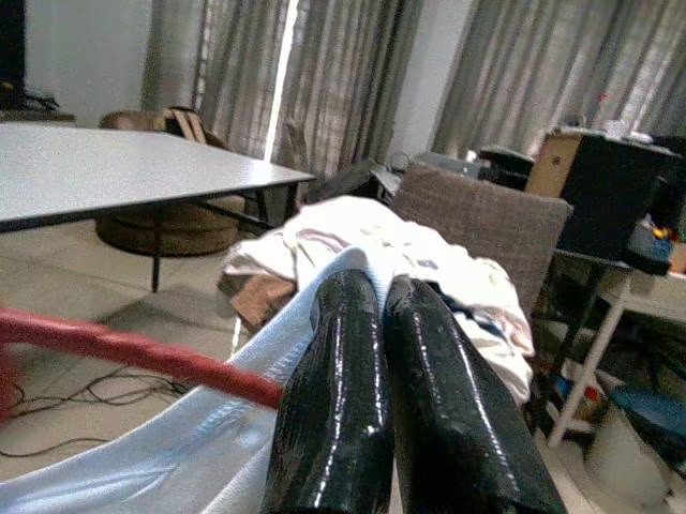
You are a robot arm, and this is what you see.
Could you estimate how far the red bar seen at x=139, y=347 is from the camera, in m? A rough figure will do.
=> 0.08 m
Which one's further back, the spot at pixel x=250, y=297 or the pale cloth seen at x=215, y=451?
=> The spot at pixel x=250, y=297
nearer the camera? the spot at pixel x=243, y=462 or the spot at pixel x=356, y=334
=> The spot at pixel x=356, y=334
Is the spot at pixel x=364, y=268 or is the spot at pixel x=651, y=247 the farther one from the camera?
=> The spot at pixel x=651, y=247
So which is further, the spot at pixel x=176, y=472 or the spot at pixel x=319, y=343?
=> The spot at pixel x=176, y=472
